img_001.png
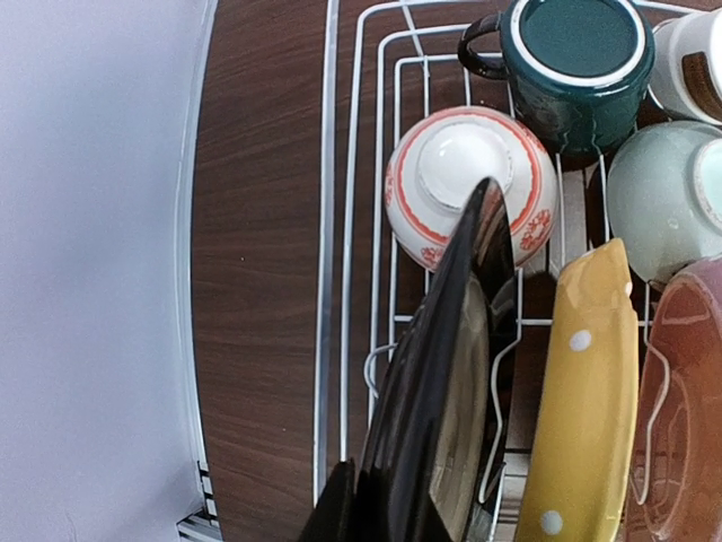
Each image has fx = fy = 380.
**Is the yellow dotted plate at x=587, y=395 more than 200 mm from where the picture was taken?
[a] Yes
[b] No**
[b] No

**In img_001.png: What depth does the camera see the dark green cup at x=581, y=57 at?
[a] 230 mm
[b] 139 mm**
[b] 139 mm

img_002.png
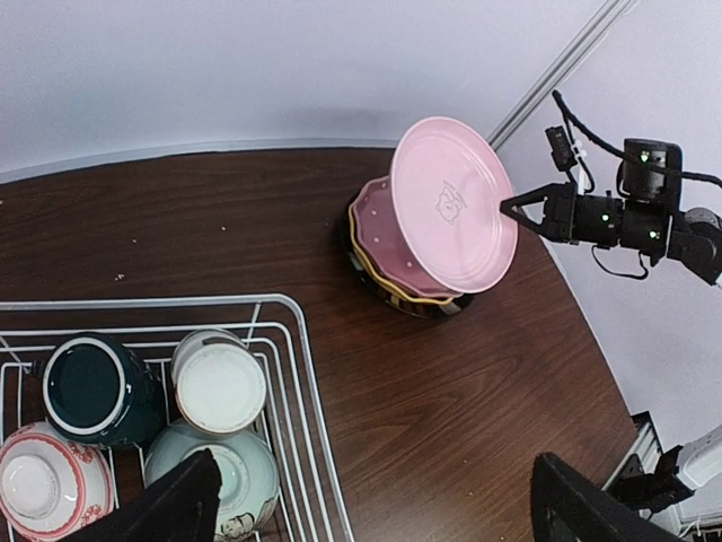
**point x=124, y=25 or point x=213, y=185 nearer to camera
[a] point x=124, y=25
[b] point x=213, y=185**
[a] point x=124, y=25

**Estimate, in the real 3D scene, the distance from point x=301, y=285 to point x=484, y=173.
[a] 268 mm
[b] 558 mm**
[a] 268 mm

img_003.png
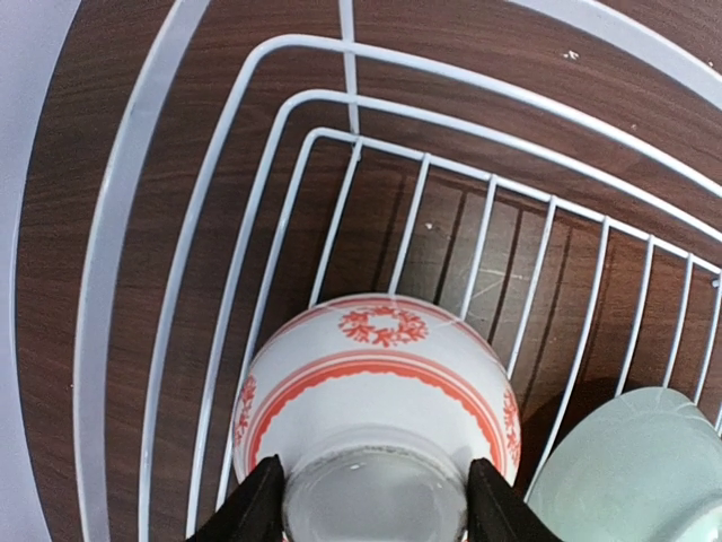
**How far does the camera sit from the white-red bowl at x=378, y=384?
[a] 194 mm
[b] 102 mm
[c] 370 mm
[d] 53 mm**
[b] 102 mm

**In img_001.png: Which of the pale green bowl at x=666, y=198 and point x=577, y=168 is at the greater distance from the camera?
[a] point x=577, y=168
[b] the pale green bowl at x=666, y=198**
[a] point x=577, y=168

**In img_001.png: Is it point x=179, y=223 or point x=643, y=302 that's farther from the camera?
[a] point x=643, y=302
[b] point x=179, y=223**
[b] point x=179, y=223

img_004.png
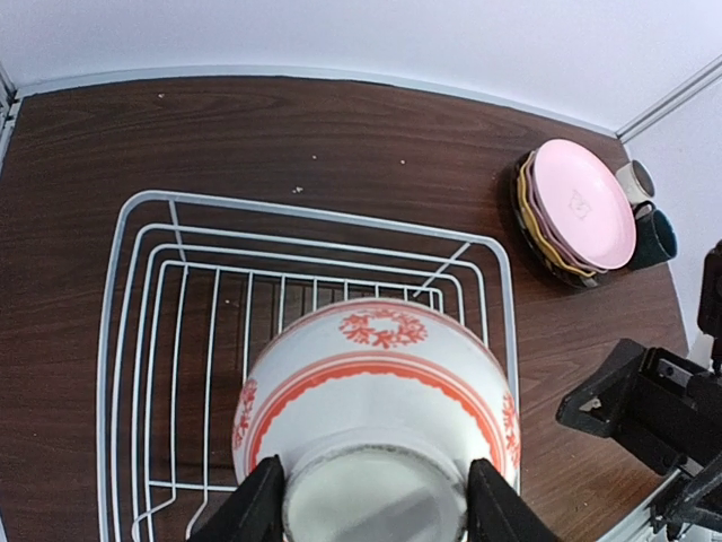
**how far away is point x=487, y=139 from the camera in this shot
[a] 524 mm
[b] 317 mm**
[a] 524 mm

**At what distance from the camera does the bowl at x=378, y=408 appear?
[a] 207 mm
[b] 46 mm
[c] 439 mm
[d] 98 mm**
[d] 98 mm

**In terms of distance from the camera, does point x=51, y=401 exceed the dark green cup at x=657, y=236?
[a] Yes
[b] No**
[b] No

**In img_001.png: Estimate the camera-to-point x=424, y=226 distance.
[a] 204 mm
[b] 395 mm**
[a] 204 mm

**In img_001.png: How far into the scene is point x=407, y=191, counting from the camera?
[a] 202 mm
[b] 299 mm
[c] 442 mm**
[a] 202 mm

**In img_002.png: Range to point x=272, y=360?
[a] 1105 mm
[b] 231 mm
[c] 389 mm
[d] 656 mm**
[c] 389 mm

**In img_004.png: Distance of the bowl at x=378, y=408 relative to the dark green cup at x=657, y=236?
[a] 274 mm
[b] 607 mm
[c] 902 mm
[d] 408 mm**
[b] 607 mm

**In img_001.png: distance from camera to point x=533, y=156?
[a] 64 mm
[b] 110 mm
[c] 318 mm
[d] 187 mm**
[d] 187 mm

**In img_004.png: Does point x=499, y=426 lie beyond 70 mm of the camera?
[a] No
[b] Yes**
[b] Yes

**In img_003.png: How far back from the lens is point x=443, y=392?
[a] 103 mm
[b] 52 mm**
[a] 103 mm

